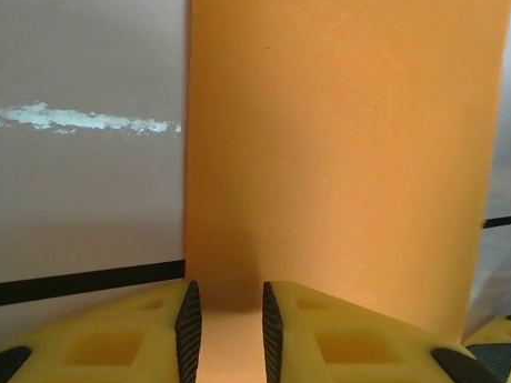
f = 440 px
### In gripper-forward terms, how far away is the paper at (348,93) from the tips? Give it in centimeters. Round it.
4 cm

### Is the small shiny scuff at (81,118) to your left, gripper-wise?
yes

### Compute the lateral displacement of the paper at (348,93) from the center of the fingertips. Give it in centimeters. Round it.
right 3 cm

